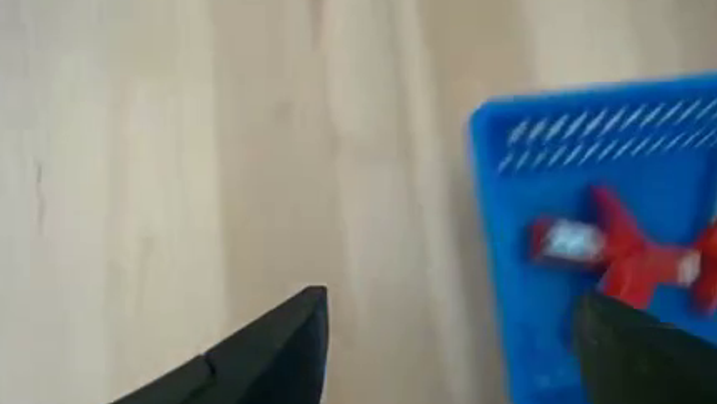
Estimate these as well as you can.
1. Point to a blue basket. If something is missing from the image, reply 'NOT_FOUND'.
707,237
2. If you measured straight from the spot at 434,9 to the spot at 282,146 with a ruler, what would you get, in m?
Roughly 0.09 m.
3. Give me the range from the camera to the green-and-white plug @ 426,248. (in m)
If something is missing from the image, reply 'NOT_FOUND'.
NOT_FOUND
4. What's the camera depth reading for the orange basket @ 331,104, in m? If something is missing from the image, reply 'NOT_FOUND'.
NOT_FOUND
5. How far away from the viewer does the spot at 325,7 sit, in m?
0.25 m or so.
